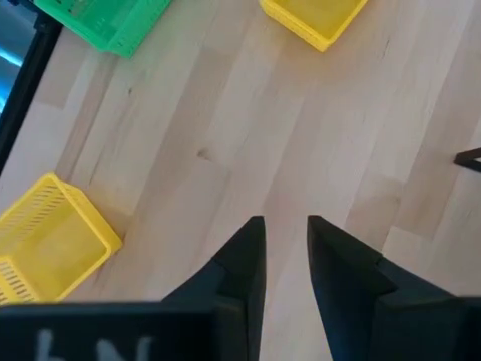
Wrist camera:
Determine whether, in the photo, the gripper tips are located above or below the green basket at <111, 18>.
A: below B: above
A
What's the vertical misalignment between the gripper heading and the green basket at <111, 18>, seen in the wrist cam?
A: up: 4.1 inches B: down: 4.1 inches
A
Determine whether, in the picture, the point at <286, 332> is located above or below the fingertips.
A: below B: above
A
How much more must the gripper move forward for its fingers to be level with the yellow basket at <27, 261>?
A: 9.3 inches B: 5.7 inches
A
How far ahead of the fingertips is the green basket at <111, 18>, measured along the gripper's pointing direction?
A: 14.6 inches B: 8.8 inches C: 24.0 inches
A
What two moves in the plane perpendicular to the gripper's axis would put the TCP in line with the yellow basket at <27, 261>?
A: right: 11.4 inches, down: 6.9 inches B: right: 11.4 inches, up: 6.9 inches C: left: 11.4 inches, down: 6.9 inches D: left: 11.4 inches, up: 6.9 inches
C
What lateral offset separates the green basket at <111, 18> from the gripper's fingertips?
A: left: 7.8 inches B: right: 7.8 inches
A
